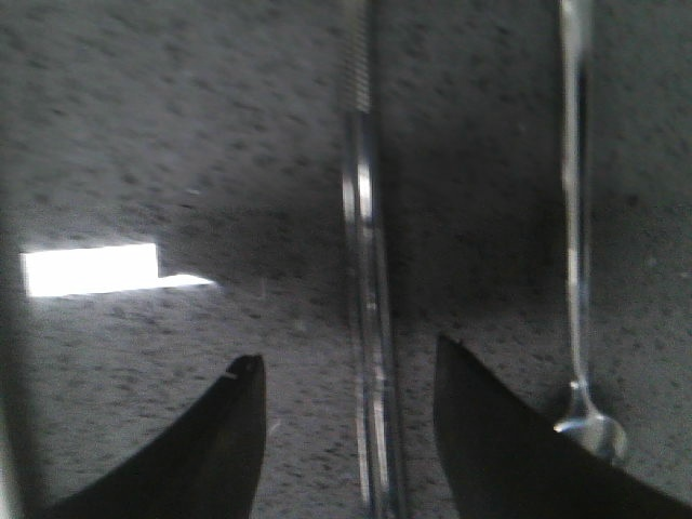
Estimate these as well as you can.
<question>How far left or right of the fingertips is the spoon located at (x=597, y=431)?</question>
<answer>right: 84mm</answer>
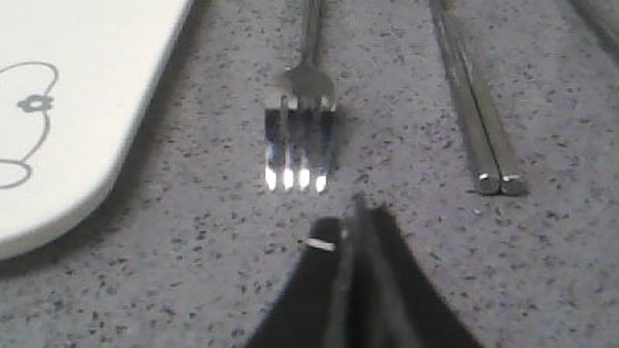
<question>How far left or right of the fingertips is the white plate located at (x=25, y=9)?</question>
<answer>left: 139mm</answer>
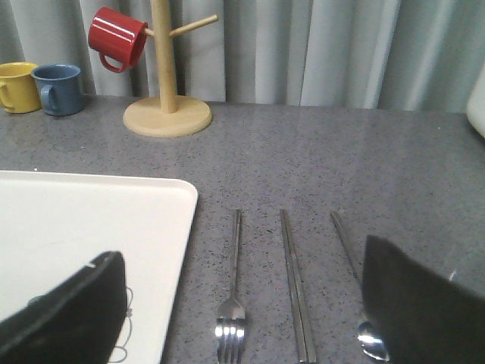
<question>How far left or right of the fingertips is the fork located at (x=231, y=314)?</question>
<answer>left: 12mm</answer>
